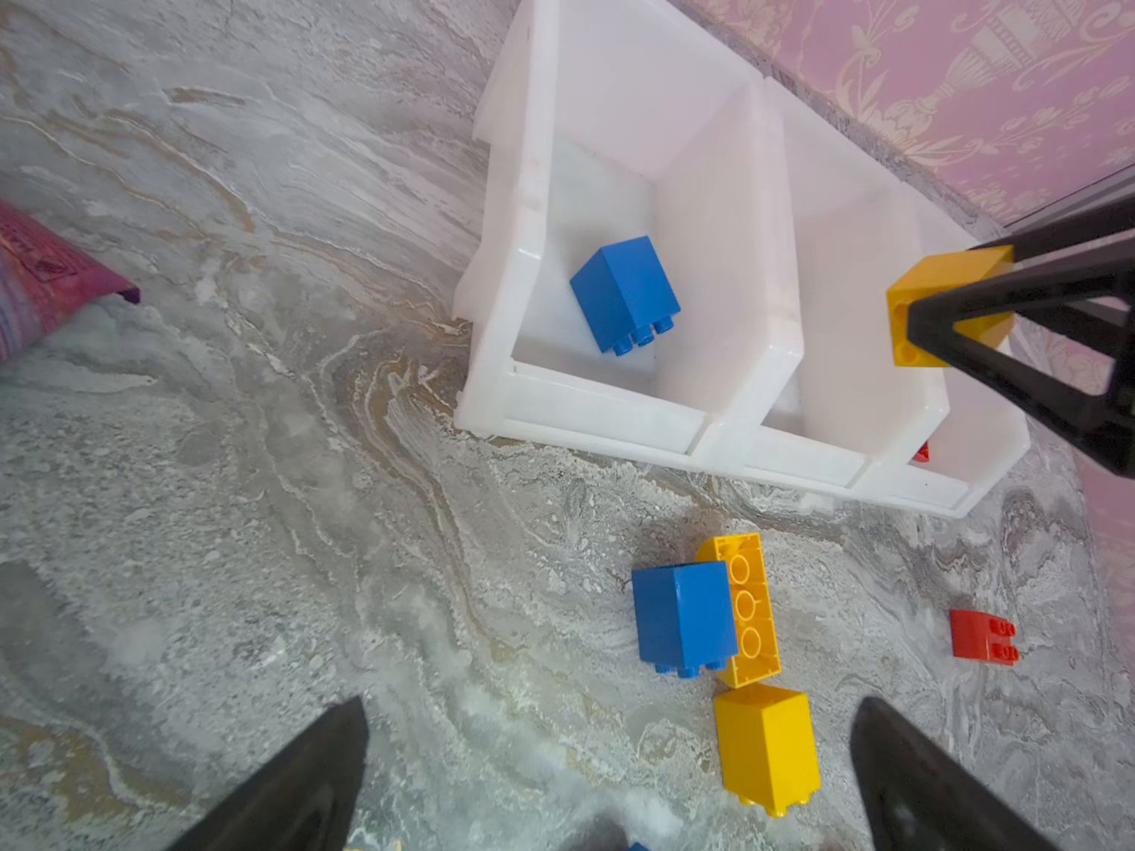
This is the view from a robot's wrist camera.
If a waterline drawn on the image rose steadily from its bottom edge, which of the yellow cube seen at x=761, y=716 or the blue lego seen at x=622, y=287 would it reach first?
The yellow cube

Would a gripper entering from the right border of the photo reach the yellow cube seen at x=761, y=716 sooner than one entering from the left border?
Yes

